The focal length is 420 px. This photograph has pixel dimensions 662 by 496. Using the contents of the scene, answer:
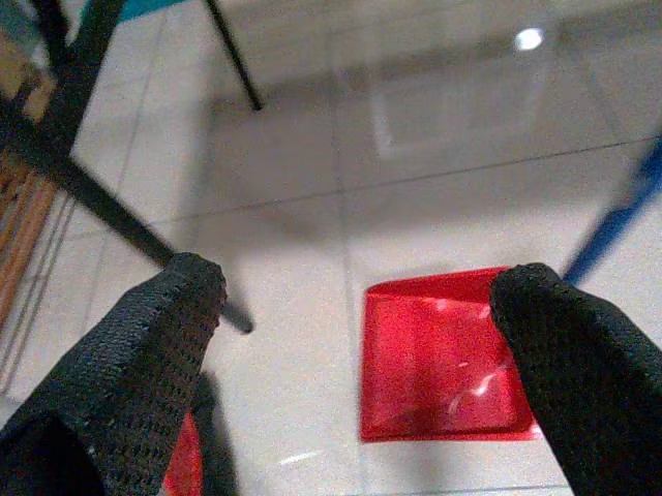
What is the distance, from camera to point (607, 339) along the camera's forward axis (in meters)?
0.067

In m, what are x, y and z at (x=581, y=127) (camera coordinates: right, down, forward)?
(0.508, -0.229, 0.841)

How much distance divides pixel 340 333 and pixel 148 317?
2.310 ft

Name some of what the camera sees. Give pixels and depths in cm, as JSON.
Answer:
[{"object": "dustpan", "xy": [445, 357], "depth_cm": 70.3}]

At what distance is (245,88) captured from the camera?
3.323 feet

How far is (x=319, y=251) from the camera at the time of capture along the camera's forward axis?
840 mm

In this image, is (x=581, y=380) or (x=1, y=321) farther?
(x=1, y=321)

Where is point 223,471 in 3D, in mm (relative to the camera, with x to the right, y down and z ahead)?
(-176, 382, 686)

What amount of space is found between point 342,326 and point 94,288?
1.830 feet

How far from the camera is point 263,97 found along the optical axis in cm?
107.0

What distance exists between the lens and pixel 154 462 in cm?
6.9

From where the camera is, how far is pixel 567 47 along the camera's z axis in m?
0.934

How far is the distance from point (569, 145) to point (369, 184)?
1.325 ft

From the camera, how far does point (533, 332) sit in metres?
0.087

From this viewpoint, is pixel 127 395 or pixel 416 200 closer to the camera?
pixel 127 395

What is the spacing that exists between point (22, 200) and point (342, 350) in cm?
88.6

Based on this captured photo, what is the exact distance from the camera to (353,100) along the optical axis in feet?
3.276

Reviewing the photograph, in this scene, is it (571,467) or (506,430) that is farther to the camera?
(506,430)
